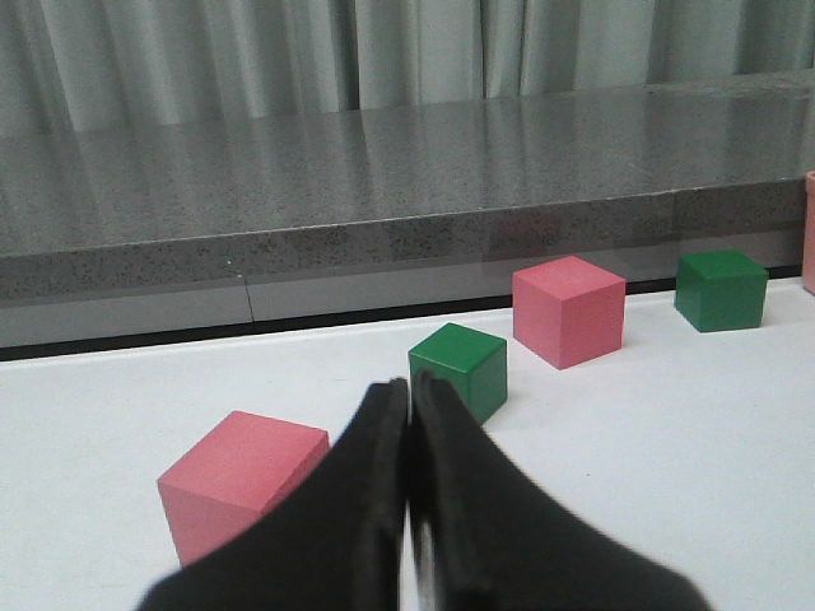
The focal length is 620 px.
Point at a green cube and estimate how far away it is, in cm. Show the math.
Position in the image: (459, 365)
Edge pixels: (422, 341), (507, 390)
Size in pixels = √((507 - 422)² + (390 - 341)²) = 98 px
Real size ≈ 6.8 cm
Distance from the camera = focal length × real size / size in pixels = 620 × 6.8 / 98 = 43.0 cm
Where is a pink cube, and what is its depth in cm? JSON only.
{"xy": [242, 483], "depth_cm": 29.8}
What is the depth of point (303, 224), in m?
0.53
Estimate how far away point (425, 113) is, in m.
1.04
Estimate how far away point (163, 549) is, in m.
0.34
